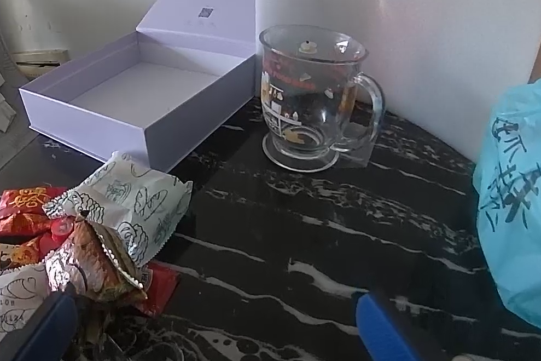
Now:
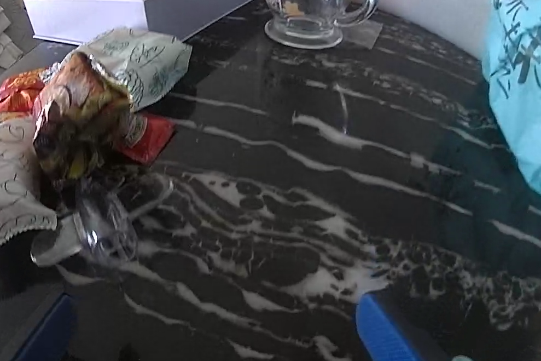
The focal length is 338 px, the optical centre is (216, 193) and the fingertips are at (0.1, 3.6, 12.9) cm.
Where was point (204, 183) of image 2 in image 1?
[208, 341]
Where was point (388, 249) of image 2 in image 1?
out of view
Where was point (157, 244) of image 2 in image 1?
out of view
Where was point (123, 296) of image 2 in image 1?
out of view
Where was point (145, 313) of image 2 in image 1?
out of view
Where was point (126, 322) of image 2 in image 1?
out of view
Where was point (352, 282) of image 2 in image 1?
out of view
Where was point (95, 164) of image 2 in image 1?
[108, 321]
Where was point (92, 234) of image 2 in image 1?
out of view
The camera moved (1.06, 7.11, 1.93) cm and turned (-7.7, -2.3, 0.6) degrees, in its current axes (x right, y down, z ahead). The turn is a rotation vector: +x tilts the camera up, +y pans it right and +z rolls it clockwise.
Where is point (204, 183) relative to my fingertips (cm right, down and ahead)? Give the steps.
In image 1: (208, 341)
Lens distortion: too large to triangulate
Depth: about 19.0 cm
Right of the camera = (x - centre x) * depth / focal length = (204 - 216) * 19.0 / 338 = -0.7 cm
Down from the camera = (y - centre y) * depth / focal length = (183 - 193) * 19.0 / 338 = -0.6 cm
Offset = (right, down, depth) - fingertips = (-0.7, -0.6, 19.0) - (0.1, 3.6, 12.9) = (-0.8, -4.2, 6.1) cm
Between the fingers? no
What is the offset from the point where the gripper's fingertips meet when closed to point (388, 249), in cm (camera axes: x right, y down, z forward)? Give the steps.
In image 1: out of view, so can't triangulate
Depth: about 15.5 cm
Right of the camera: about 8.8 cm
Down from the camera: about 2.8 cm
Offset = (right, down, depth) - fingertips = (8.8, 2.8, 15.5) - (0.1, 3.6, 12.9) = (8.7, -0.8, 2.6) cm
Between the fingers? no
